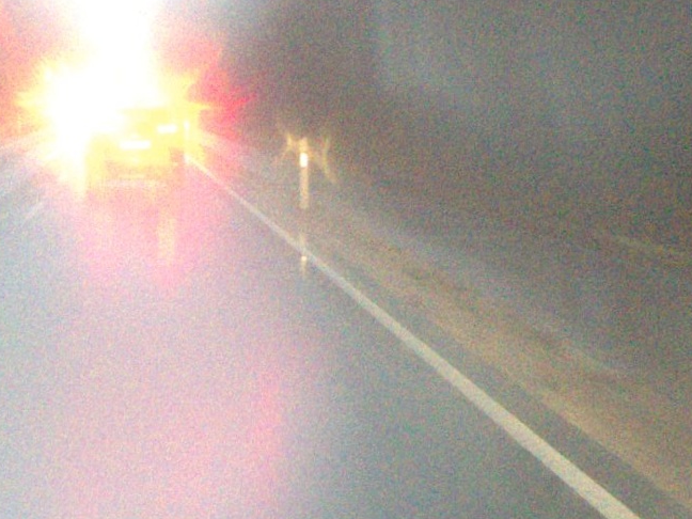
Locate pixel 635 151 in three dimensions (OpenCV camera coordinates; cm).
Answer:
(486, -176, 2961)

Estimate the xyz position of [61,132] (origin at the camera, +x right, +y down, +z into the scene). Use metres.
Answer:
(-4.84, -2.04, 29.05)

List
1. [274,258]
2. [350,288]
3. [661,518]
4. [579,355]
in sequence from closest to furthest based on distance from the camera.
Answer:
[661,518] → [579,355] → [350,288] → [274,258]

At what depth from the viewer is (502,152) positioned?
41371 mm

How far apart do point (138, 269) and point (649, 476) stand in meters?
22.0

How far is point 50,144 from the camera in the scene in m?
29.0

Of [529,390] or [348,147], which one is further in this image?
[348,147]

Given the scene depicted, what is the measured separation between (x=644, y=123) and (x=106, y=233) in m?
12.0

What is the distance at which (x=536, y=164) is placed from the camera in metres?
39.7

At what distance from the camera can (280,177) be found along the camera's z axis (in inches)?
1067

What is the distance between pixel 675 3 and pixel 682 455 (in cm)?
3215

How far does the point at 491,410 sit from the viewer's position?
30.1ft

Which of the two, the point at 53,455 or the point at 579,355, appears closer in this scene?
the point at 53,455

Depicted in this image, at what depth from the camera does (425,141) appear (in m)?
50.0

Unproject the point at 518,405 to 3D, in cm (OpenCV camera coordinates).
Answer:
(86, 69, 894)

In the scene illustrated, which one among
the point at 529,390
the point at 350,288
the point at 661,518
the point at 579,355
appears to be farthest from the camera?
the point at 350,288

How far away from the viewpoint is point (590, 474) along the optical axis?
7.58m

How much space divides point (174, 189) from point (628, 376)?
1912 cm

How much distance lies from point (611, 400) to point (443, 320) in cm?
362

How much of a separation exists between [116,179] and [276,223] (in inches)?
248

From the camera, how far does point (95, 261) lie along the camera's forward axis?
96.0 feet

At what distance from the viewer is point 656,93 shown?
35.3 m

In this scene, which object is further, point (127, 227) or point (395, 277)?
point (127, 227)
